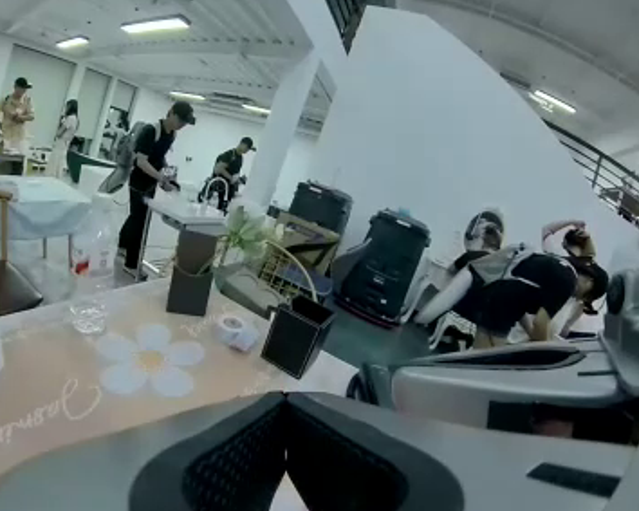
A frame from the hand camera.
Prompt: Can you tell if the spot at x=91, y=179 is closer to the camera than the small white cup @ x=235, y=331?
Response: nope

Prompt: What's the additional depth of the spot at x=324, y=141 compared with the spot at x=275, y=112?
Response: around 2.2 feet

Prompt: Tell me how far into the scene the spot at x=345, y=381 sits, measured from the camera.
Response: around 1.6 feet

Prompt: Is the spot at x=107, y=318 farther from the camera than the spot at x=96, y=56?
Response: nope

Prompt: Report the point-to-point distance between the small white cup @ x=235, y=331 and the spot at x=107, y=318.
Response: around 0.8 feet

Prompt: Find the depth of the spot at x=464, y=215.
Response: around 9.8 feet

